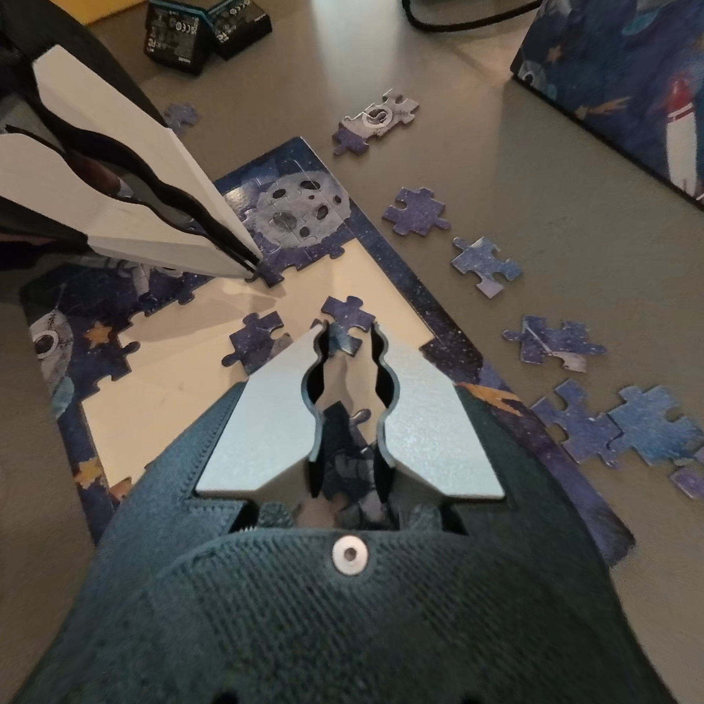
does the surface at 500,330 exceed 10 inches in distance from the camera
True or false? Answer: false
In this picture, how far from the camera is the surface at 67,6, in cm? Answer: 25.8
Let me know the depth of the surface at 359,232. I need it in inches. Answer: 7.4
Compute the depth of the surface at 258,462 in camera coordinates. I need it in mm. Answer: 70
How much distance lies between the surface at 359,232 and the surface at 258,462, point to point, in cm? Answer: 15.8
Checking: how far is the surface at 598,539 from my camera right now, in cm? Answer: 13.1
